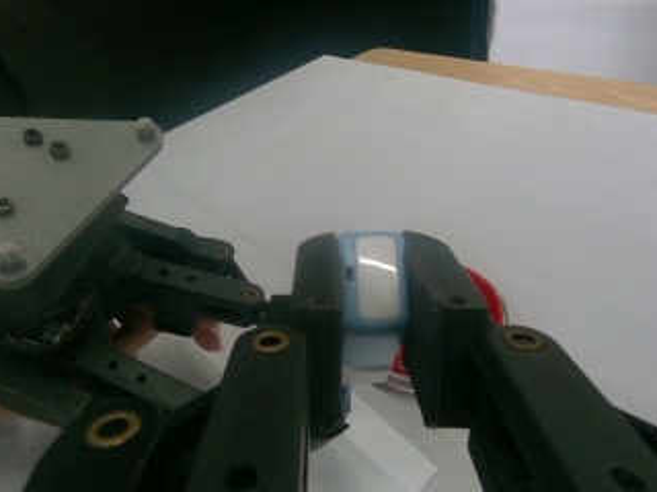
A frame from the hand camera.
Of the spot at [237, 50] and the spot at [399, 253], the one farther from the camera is the spot at [237, 50].
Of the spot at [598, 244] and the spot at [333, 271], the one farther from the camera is the spot at [598, 244].
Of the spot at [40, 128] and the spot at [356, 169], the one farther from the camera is the spot at [356, 169].
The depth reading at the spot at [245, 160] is 42 cm.
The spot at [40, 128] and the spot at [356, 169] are 28 cm apart.
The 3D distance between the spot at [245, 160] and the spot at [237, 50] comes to 70 cm.
